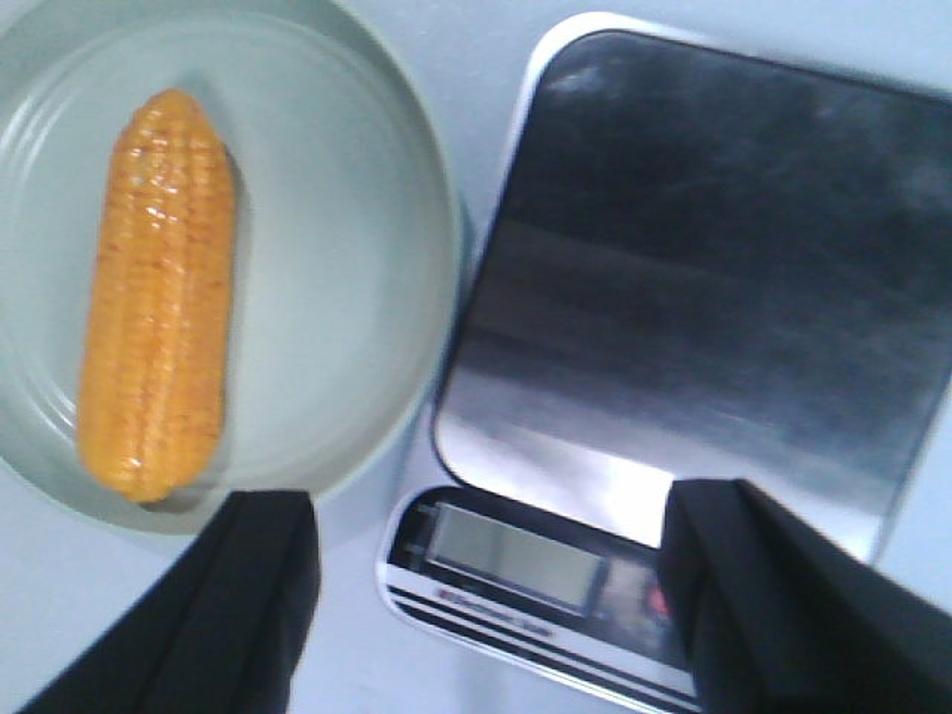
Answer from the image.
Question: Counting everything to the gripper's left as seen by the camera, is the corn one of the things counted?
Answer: Yes.

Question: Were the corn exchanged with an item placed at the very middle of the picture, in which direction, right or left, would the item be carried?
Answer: Left.

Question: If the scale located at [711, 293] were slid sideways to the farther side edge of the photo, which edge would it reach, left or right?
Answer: Left.

